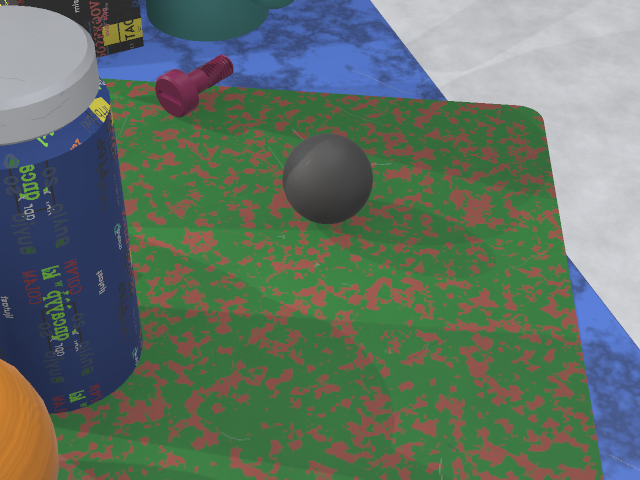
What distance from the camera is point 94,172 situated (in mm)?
300

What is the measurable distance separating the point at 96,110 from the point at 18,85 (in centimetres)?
2.8

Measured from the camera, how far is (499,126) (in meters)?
0.503

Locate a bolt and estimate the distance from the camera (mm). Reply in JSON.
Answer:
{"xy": [187, 87], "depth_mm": 487}

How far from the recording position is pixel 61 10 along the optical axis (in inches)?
20.13

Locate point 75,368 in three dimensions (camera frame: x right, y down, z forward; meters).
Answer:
(-0.084, 0.044, 0.341)

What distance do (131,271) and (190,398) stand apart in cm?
5.4

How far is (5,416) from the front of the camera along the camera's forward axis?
0.283m

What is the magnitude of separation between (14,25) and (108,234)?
0.071 meters

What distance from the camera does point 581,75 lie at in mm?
1671

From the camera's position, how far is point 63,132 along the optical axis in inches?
11.29

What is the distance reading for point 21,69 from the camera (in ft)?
0.923

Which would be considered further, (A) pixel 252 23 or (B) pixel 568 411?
(A) pixel 252 23

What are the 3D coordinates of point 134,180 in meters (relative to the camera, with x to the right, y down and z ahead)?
(-0.087, -0.028, 0.462)

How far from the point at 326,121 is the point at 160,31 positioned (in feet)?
0.416

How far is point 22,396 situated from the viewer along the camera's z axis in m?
0.293

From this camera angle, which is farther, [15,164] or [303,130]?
[303,130]

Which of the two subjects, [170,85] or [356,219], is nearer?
[356,219]
